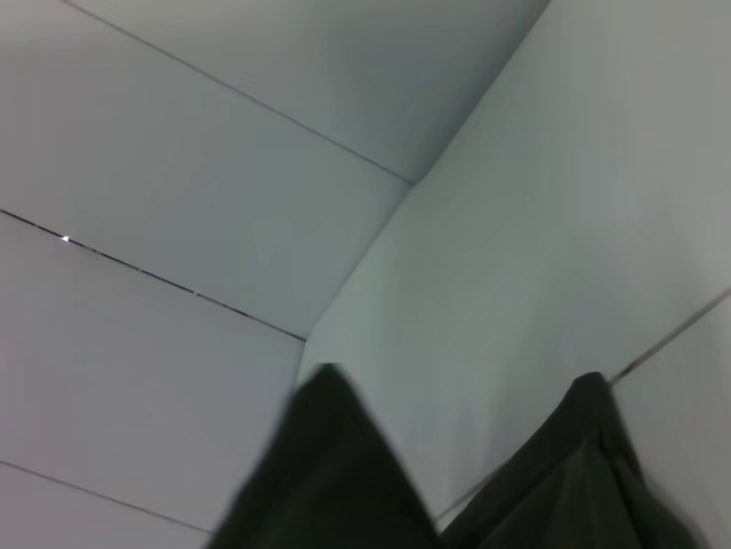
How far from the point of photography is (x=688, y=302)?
0.394 meters

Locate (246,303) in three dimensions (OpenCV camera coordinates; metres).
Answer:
(-0.226, 0.048, 1.238)

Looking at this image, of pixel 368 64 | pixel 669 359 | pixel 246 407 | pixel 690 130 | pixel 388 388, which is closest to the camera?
pixel 669 359

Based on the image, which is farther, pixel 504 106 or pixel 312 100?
pixel 312 100

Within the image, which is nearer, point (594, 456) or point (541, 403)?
point (594, 456)

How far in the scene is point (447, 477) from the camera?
56.7 centimetres

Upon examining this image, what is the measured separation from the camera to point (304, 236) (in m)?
1.140

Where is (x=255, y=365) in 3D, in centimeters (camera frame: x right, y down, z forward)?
(-20.4, 15.4, 120.7)

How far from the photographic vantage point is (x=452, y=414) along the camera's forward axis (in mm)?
605

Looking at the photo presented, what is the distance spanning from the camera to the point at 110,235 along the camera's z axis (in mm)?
1138

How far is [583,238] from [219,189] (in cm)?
68.6

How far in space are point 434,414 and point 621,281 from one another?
0.797ft

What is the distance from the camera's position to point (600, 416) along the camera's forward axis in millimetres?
416

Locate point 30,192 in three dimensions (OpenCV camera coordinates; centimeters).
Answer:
(-53.2, -13.1, 108.8)

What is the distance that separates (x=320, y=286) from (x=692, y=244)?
851 mm

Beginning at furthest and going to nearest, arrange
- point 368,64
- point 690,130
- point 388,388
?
point 368,64, point 388,388, point 690,130

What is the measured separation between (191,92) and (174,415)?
48.7cm

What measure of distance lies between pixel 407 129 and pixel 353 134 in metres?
0.079

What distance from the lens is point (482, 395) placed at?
0.572 meters

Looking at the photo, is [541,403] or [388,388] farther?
[388,388]

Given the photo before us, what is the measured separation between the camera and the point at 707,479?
0.330 metres

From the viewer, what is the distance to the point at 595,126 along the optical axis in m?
0.597

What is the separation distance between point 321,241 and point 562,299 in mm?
673
